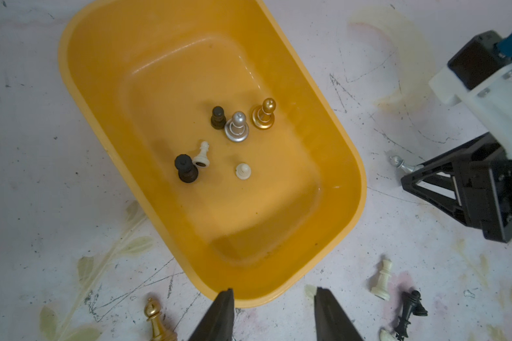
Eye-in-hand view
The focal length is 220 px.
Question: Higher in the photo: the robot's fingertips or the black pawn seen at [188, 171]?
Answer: The black pawn seen at [188, 171] is higher in the photo.

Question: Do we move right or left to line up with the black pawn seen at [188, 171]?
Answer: Left, as far as I can tell.

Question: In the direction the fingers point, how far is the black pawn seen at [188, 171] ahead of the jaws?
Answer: 4 inches along the approach axis.

